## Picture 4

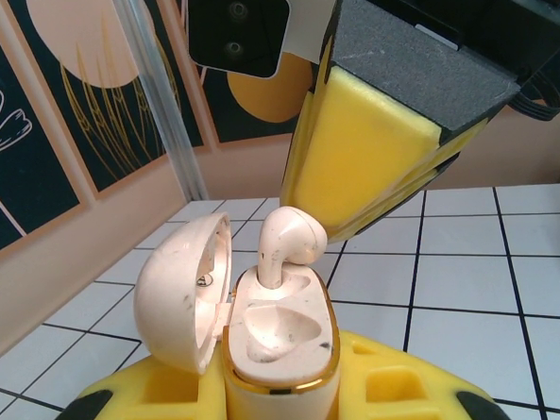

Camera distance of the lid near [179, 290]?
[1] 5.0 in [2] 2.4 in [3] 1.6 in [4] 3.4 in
2
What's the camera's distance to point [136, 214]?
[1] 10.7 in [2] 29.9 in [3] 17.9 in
2
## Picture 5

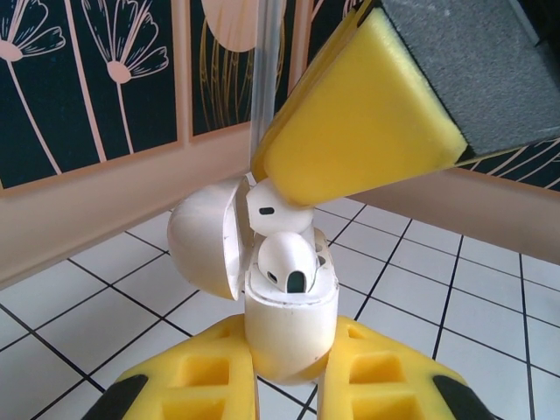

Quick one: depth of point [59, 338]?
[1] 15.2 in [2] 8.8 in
1
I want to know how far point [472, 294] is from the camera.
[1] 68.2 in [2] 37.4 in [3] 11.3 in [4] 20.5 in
4
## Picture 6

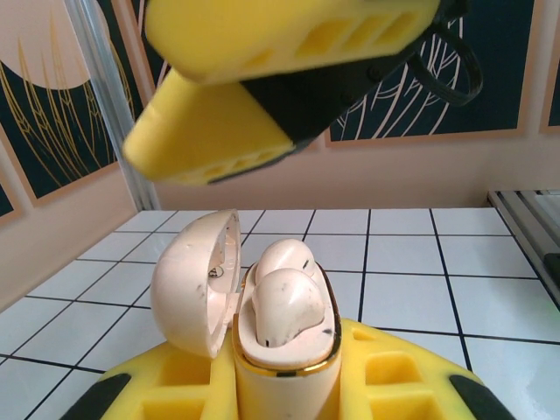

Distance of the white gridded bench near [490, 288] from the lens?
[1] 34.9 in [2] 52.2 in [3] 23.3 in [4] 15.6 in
4
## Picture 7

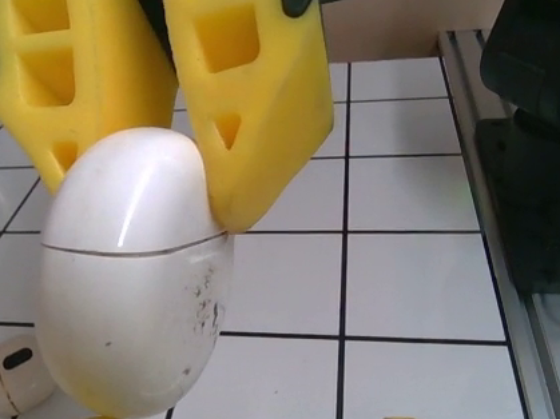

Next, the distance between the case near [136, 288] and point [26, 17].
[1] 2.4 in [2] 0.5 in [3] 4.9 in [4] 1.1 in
1
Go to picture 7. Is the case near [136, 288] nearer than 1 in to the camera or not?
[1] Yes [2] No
2
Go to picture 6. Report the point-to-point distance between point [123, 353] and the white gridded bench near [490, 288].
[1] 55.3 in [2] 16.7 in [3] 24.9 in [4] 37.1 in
2
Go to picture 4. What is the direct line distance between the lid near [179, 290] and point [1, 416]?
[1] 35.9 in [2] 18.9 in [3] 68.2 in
2
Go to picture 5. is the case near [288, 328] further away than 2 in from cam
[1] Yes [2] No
1
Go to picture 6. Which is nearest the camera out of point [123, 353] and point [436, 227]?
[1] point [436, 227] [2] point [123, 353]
2
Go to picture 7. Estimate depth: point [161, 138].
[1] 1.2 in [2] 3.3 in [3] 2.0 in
2
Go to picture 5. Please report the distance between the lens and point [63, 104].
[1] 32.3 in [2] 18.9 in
2
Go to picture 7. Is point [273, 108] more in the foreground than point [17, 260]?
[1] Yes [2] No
1
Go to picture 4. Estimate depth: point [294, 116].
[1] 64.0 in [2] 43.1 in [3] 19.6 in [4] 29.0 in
4
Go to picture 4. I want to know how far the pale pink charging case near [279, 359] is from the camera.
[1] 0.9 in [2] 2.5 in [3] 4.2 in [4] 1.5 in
2
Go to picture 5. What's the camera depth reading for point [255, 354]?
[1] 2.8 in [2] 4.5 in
1
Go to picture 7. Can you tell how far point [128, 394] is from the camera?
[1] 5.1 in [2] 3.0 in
2
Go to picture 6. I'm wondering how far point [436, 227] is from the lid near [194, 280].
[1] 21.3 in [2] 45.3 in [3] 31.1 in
1
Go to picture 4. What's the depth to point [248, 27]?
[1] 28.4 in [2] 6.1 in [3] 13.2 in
2
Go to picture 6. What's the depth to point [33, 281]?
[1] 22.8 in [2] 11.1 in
1
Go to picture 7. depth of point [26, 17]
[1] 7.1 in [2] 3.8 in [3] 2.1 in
2
